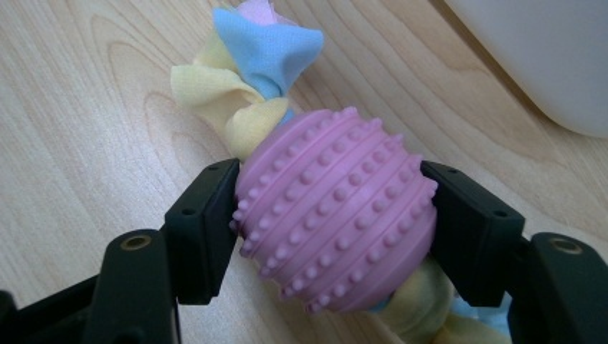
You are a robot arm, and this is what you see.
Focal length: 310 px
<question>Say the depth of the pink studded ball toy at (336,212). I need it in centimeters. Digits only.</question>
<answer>7.2</answer>
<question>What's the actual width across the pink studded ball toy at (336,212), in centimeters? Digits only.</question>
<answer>5.0</answer>
